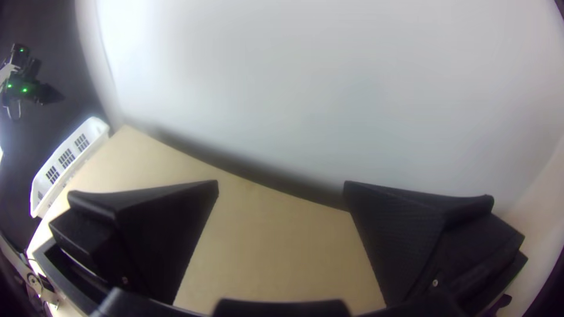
Along the viewing direction, how far away is the spot at <232, 64>?
[a] 246.1 centimeters
[b] 138.0 centimeters
[c] 43.4 centimeters
[d] 77.4 centimeters
-> c
depth from camera for the spot at <253, 292>
[a] 44.9 centimeters
[b] 27.6 centimeters
-> b
depth of the spot at <208, 59> relative to the spot at <311, 279>, how much more
[a] 15.5 centimeters
[b] 24.9 centimeters
-> a
